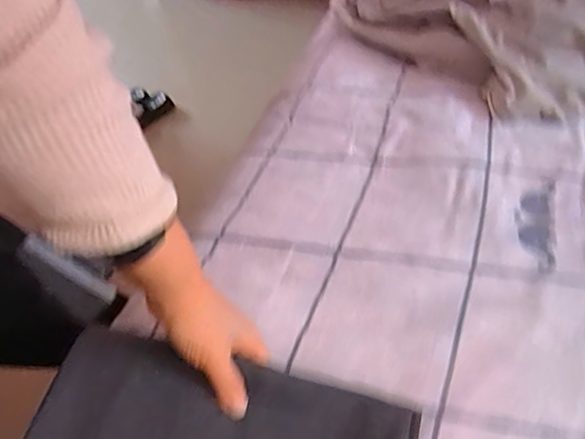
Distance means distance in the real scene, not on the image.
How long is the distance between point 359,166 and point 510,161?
0.637 ft

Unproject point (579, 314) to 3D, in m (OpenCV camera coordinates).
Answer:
(0.274, 0.091, 0.424)

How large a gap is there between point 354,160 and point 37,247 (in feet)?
1.273

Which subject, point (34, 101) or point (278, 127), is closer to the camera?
point (34, 101)

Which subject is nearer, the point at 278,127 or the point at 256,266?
the point at 256,266

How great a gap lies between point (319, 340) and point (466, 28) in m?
0.484

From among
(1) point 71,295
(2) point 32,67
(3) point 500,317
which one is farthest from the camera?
(3) point 500,317

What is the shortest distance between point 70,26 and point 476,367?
39.4 centimetres

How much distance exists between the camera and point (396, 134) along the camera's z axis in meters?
0.632

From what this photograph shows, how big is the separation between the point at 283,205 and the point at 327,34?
44.1cm

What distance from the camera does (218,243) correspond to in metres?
0.575

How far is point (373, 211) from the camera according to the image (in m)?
0.558

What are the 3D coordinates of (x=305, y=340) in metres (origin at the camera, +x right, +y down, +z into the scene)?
(0.014, 0.119, 0.470)

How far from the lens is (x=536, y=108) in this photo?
602 millimetres

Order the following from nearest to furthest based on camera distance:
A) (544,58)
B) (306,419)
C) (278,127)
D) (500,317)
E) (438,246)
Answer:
(306,419)
(500,317)
(438,246)
(544,58)
(278,127)

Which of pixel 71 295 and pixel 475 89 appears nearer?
pixel 71 295

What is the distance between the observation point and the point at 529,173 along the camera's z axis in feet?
1.824

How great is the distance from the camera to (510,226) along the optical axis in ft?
1.647

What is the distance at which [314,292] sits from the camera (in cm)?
50.8

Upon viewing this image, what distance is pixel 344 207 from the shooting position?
0.571 m

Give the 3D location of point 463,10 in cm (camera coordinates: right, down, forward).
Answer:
(24.3, -29.7, 64.9)

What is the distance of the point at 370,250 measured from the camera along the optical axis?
51.8 centimetres

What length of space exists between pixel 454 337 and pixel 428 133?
292 mm
